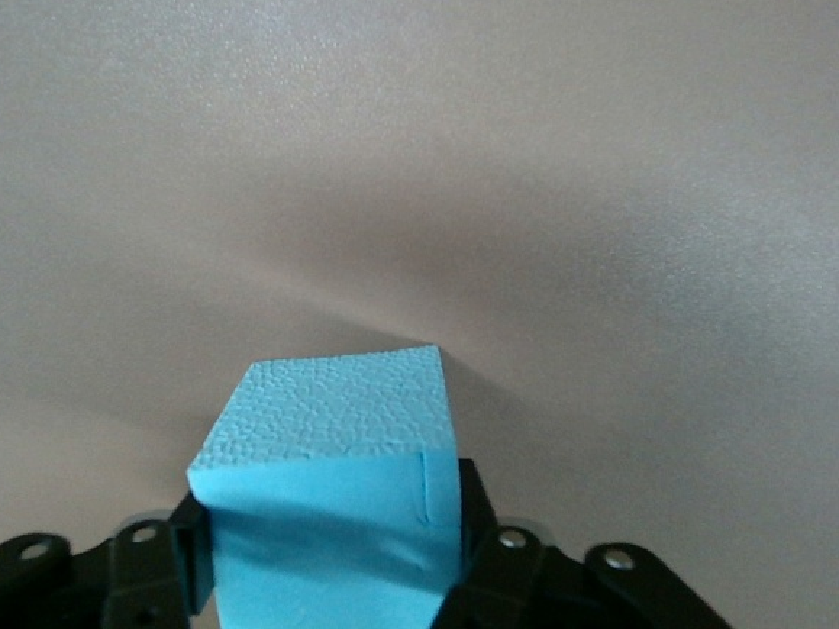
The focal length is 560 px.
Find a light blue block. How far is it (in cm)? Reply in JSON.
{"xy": [325, 470], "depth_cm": 12.2}
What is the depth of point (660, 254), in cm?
16.3
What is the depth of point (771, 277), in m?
0.164
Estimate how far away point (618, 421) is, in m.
0.177
